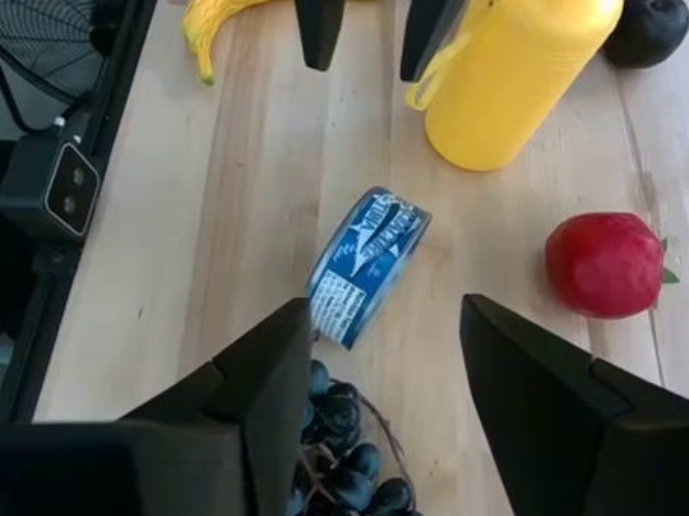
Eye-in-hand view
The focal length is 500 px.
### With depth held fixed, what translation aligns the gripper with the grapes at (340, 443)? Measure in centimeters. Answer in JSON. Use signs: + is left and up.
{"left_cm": 1.6, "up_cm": -12.5}

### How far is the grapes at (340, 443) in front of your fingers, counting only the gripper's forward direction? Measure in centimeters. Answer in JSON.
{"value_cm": 9.8}

